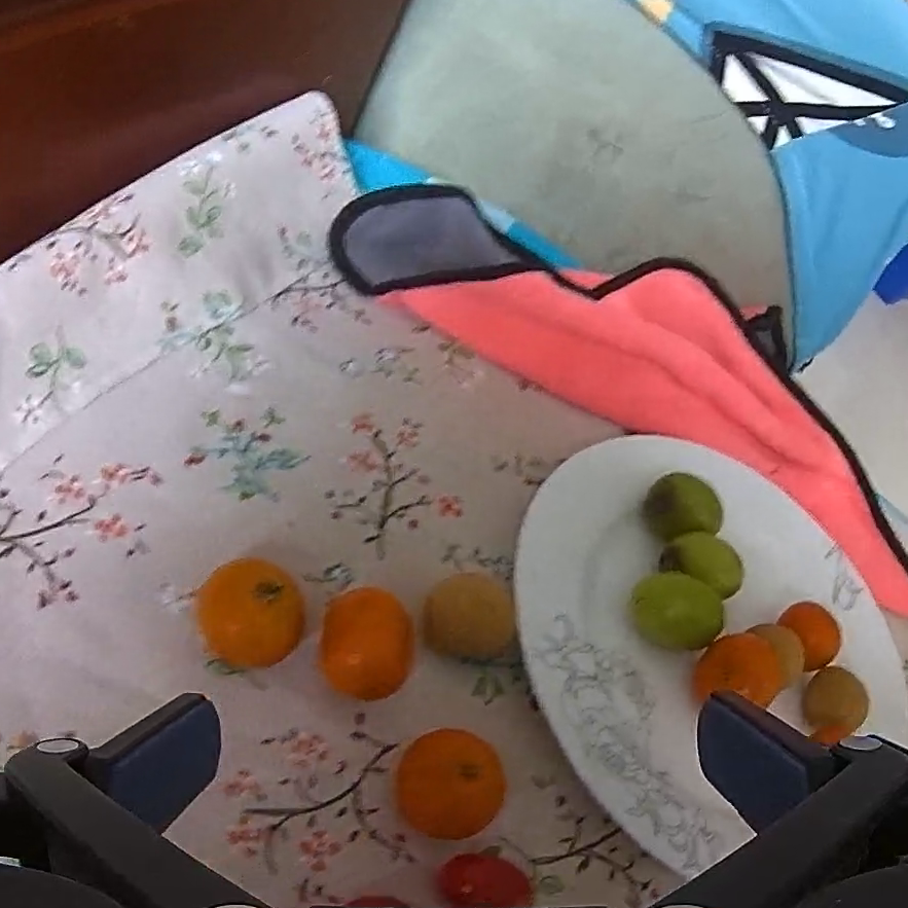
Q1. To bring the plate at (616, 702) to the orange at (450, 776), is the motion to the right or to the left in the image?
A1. left

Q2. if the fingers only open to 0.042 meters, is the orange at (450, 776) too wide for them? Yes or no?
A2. no

